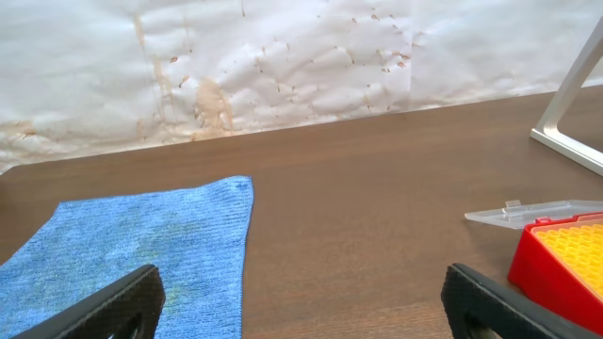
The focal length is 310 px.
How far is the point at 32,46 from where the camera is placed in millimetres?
517

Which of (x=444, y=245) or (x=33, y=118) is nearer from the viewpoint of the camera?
(x=444, y=245)

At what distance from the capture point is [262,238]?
1.172ft

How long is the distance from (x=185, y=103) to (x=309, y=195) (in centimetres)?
32.6

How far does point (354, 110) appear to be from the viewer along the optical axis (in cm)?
62.0

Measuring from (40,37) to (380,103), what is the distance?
61.7 cm

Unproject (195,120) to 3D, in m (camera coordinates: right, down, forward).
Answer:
(-0.197, -0.100, 0.601)

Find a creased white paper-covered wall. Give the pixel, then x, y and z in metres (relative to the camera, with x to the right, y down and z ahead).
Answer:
(311, 47), at (0.029, -0.226, 0.557)

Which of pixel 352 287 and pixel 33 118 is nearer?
pixel 352 287

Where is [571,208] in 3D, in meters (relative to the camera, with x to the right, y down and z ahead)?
(0.309, 0.042, 0.338)

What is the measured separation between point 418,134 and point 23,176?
732 millimetres

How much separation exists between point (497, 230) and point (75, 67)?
27.16 inches

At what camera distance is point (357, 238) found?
341 mm

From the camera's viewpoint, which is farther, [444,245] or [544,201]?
[544,201]

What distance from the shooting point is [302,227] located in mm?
367

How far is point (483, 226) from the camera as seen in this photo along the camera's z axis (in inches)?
13.16

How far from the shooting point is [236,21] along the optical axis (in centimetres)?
52.6

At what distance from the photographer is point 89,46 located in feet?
1.720
